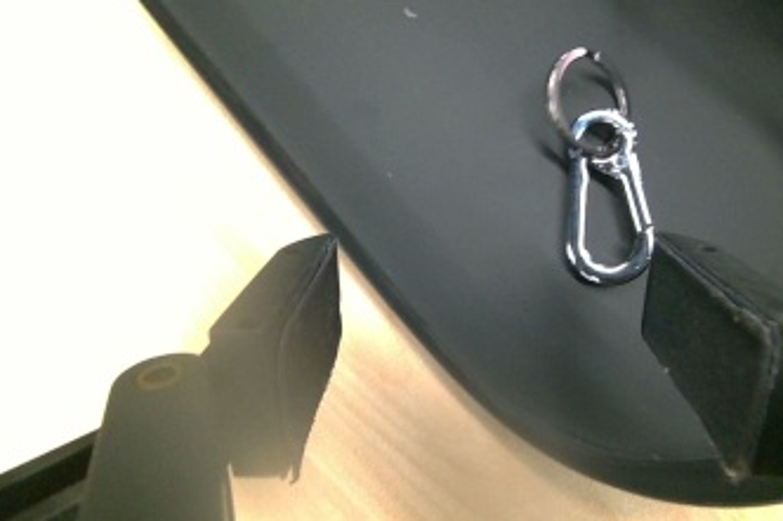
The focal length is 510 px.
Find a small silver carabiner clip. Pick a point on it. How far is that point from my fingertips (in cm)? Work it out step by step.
Where the fingertips would meet: pixel (487, 267), depth ~ 11.2 cm
Small silver carabiner clip: pixel (609, 159), depth ~ 14.5 cm
Ahead = object depth - fingertip depth = 14.5 - 11.2 = 3.3 cm
Right of the fingertips ~ 3.7 cm
Down from the fingertips ~ -2.9 cm
Total distance = sqrt(ahead**2 + right**2 + down**2) = sqrt(3.3**2 + 3.7**2 + (-2.9)**2) = 5.7 cm
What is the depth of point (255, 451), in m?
0.071
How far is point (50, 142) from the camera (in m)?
0.159
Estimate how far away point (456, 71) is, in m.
0.155
